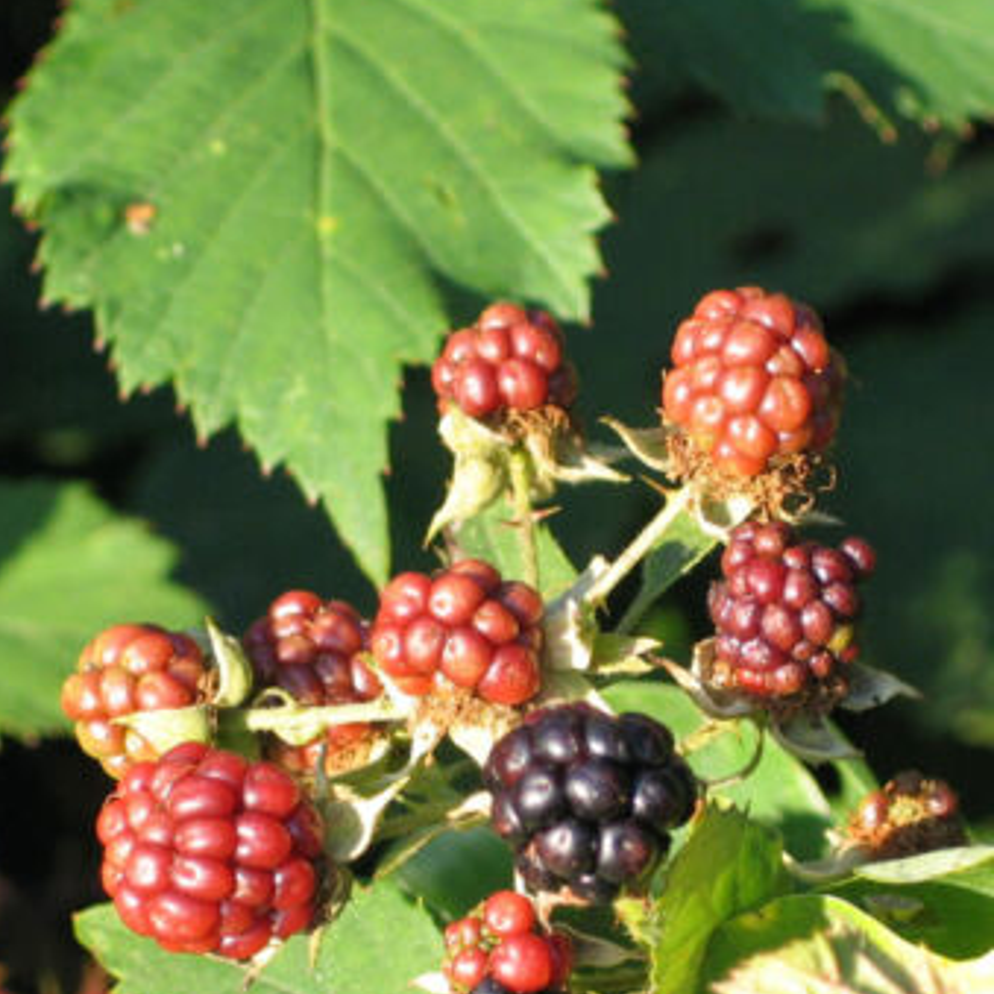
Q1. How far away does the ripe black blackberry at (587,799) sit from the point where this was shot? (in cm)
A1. 22.8

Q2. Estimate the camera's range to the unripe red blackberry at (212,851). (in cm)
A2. 23.2

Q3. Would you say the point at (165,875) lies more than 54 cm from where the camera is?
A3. no

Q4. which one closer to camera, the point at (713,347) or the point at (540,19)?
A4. point at (713,347)

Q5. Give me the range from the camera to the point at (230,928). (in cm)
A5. 23.9

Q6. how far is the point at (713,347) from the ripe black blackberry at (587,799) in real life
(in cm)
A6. 4.9

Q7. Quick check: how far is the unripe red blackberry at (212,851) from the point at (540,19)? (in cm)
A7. 15.3

